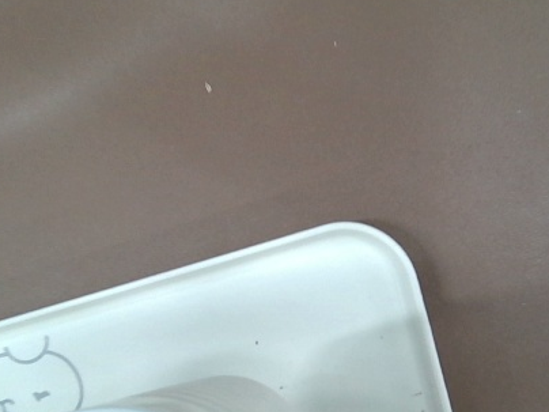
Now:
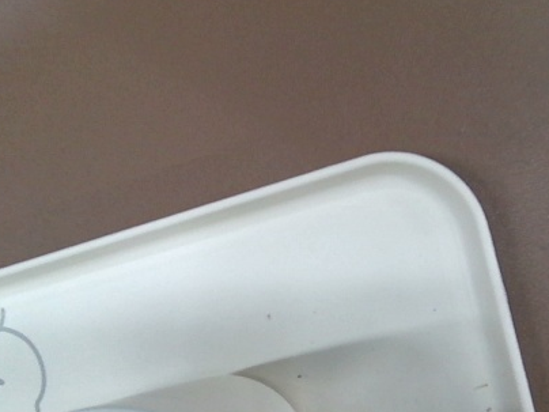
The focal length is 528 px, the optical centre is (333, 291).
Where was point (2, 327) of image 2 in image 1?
[46, 350]
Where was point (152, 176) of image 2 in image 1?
[162, 232]
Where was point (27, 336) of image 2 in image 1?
[67, 357]
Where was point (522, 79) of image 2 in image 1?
[444, 162]
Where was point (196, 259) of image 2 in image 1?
[199, 298]
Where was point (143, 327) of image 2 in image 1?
[159, 350]
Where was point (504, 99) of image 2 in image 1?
[431, 177]
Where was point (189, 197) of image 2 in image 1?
[192, 250]
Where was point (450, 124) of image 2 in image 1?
[391, 195]
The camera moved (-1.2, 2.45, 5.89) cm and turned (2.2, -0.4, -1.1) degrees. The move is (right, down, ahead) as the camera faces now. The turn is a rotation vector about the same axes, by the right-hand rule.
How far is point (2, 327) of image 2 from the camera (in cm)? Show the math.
In image 1: (46, 350)
Lens distortion: small
Without the rotation = (46, 350) rotated by (-2.2, 0.4, 1.1) degrees = (48, 365)
Disparity in x = 48 - 2 = 46 px
Pixels from centre = 48 - 333 = -285 px
Depth = (focal length * move right - pixels from centre * move ahead) / disparity = (528 * (-1.2) - (-285) * 5.89) / 46 = (-633.6 - (-1678.65)) / 46 = 1045.05 / 46 = 22.7 cm
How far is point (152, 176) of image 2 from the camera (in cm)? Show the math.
In image 1: (162, 232)
Lens distortion: small
Without the rotation = (162, 232) rotated by (-2.2, 0.4, 1.1) degrees = (168, 249)
Disparity in y = 249 - 176 = 73 px
Pixels from centre = 249 - 291 = -42 px
Depth = (focal length * move down - pixels from centre * move ahead) / disparity = (528 * 2.45 - (-42) * 5.89) / 73 = (1293.6 - (-247.38)) / 73 = 1540.98 / 73 = 21.1 cm
